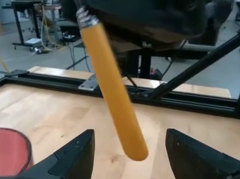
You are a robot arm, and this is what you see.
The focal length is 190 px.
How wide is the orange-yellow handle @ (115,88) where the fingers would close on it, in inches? Roughly 0.5 in.
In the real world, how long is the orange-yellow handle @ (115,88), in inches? It's 3.4 in long.
